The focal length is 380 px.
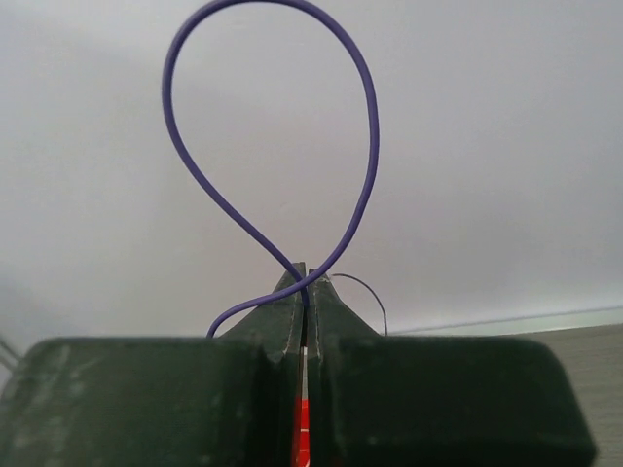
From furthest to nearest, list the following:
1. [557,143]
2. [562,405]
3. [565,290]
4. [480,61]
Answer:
[565,290] > [557,143] > [480,61] > [562,405]

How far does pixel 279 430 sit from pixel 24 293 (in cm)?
74.8

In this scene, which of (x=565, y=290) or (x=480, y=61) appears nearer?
(x=480, y=61)

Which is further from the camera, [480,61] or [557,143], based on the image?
[557,143]

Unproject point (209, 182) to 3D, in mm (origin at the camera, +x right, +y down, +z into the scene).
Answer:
(-116, -57, 426)

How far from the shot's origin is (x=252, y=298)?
542 millimetres

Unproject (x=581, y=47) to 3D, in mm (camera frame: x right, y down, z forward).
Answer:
(219, -152, 308)

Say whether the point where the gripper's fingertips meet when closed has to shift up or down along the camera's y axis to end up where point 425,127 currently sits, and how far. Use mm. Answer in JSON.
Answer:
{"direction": "up", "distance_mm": 119}

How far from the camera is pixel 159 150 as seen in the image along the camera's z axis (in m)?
0.433

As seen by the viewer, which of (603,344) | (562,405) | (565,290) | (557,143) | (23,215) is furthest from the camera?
(23,215)

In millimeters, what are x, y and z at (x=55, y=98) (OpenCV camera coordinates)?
(-286, -149, 419)

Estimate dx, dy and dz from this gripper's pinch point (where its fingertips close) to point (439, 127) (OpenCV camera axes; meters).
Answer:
(0.124, -0.119, 0.215)

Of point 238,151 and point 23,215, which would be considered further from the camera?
point 23,215

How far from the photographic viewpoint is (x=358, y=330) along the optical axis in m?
0.085

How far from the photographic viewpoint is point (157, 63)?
378 mm

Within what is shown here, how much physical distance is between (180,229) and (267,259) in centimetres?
11.9

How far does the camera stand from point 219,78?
0.376m

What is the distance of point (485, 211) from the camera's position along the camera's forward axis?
1.327 feet

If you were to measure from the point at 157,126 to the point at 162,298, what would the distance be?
0.276 metres

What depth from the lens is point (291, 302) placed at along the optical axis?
0.103 metres

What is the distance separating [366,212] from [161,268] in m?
0.307

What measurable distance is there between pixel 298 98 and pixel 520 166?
22.8 cm

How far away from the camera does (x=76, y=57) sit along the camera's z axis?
0.390 meters

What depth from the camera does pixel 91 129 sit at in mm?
433

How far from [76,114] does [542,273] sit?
561mm

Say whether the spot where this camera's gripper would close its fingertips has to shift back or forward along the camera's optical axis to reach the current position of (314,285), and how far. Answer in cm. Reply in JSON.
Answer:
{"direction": "back", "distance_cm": 3.0}

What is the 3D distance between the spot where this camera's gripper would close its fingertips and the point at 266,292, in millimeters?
392
